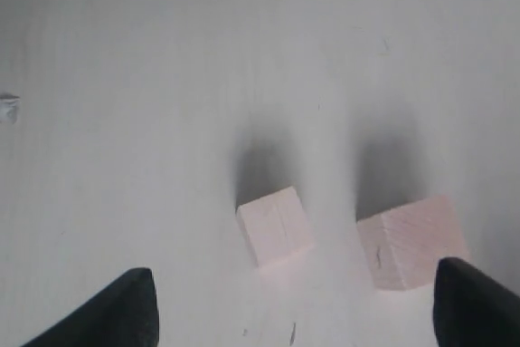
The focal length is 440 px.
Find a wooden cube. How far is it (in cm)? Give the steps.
Position in the image: (407, 238)
Edge pixels: (368, 260), (460, 229)
Apparent size = √((460 - 368)² + (260 - 229)²) = 97 px
Physical size ≈ 6.5 cm
Depth = focal length · physical size / apparent size = 440 · 6.5 / 97 = 29.5 cm
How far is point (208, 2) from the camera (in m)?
0.35
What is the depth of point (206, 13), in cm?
34.9
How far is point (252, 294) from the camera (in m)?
0.30
